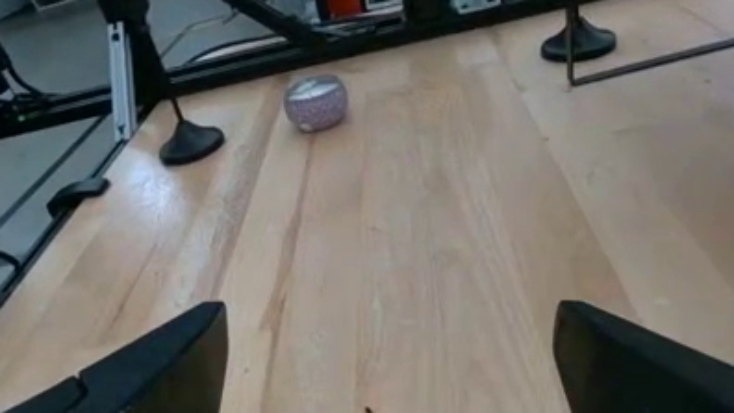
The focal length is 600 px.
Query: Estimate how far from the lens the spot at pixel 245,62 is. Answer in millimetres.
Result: 767
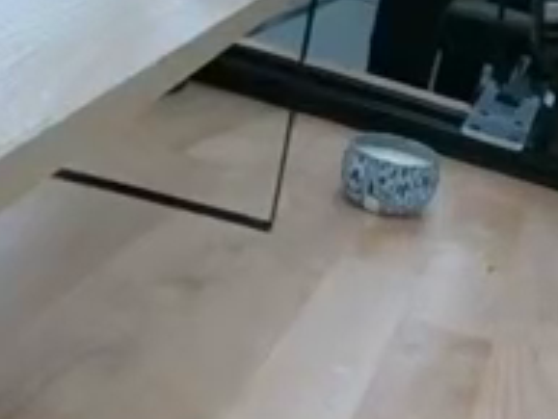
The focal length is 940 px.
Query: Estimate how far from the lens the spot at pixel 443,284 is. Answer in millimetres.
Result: 514
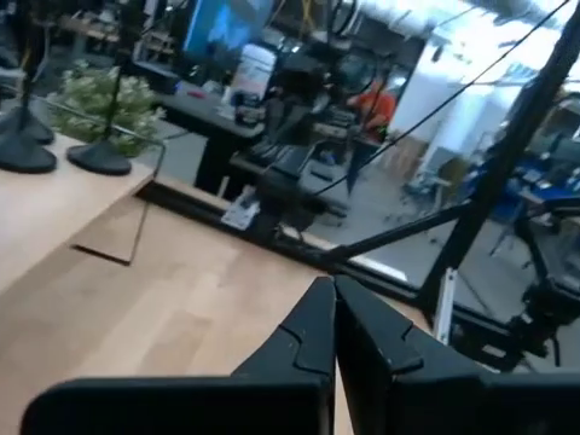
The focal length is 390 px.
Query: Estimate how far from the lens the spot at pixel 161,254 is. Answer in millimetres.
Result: 605
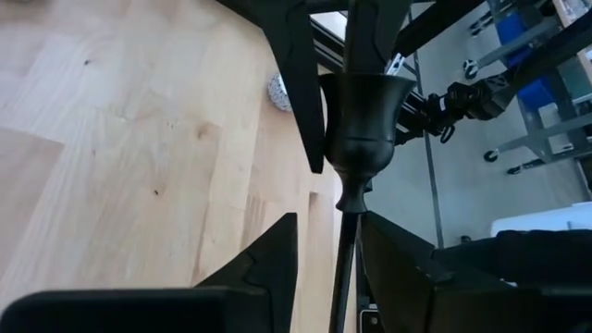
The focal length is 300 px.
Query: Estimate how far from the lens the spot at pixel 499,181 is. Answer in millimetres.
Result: 3207
